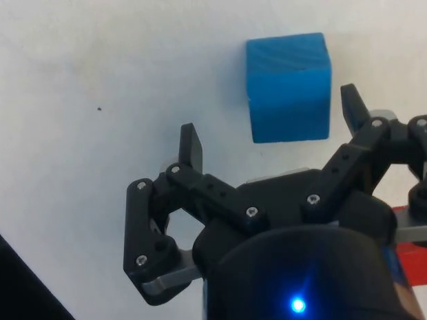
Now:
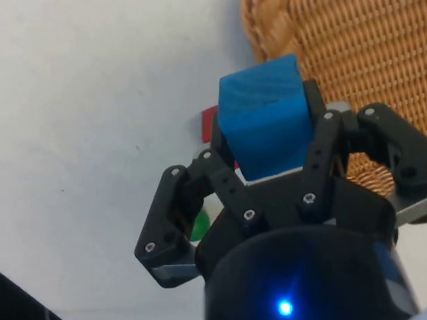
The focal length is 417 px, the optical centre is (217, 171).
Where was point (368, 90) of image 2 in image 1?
out of view
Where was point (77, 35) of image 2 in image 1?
hidden
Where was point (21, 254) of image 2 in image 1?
[108, 307]
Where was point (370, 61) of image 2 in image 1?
out of view
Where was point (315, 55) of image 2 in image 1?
out of view
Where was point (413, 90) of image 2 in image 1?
out of view
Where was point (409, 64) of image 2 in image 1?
out of view
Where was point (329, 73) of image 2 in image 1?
out of view
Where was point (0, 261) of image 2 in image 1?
[80, 310]
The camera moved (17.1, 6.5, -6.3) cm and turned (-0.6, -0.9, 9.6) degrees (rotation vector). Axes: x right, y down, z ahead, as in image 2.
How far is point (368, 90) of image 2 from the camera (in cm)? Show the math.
Match in image 1: out of view, so can't triangulate
Depth ~ 40.4 cm
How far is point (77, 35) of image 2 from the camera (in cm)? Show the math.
Match in image 1: hidden, so can't triangulate
Depth ~ 37.4 cm
